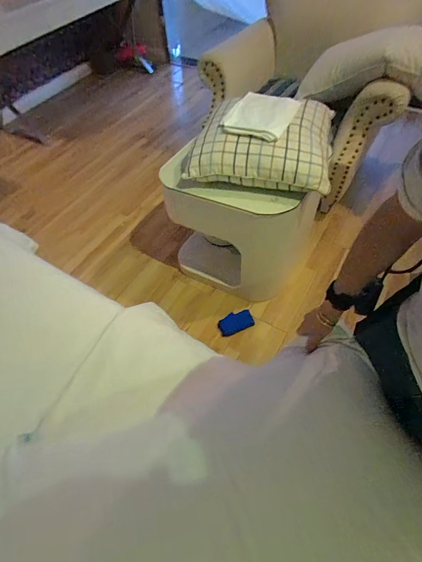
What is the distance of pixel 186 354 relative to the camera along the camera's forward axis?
80.0cm

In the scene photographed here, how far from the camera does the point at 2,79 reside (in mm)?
2165

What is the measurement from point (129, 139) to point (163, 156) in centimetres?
29.4

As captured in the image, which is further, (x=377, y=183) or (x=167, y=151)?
(x=167, y=151)

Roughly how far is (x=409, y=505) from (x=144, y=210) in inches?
64.90

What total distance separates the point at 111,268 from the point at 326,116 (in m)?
1.142

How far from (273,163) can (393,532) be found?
3.004 ft

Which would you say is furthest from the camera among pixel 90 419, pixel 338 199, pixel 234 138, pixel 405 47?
pixel 338 199

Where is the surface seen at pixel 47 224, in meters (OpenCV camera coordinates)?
(-0.938, -0.324, 1.777)

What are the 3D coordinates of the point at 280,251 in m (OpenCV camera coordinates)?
(0.362, -0.156, 1.606)

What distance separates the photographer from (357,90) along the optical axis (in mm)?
1352

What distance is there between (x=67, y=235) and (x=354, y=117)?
1608 mm

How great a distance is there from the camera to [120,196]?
6.391ft

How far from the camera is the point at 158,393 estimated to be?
0.744 m

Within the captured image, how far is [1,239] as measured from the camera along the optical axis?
3.648 feet

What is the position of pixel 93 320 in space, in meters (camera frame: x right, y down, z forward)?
(-0.386, 0.131, 1.018)

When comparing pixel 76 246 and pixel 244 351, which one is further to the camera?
pixel 76 246

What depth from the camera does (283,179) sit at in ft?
3.215

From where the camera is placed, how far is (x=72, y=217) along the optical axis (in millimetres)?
1818

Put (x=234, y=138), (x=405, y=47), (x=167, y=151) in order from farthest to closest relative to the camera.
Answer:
(x=167, y=151), (x=405, y=47), (x=234, y=138)

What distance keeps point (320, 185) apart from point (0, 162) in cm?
236.5

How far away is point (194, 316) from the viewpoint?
140.5cm

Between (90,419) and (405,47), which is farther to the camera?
(405,47)
